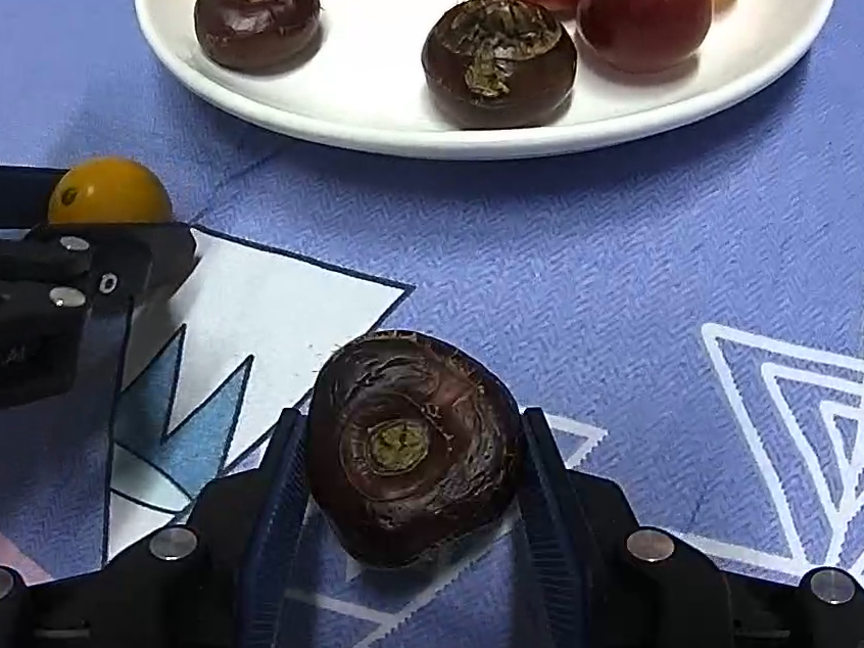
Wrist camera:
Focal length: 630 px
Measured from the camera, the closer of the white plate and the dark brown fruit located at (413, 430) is the dark brown fruit.
